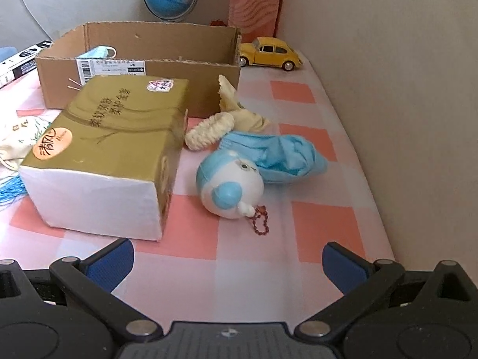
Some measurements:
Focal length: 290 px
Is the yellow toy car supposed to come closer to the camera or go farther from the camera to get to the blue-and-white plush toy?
closer
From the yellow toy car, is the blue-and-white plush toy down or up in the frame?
down
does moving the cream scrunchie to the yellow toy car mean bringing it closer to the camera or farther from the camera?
farther
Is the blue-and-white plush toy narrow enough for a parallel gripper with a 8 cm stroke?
yep
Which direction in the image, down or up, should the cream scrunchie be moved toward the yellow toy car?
up
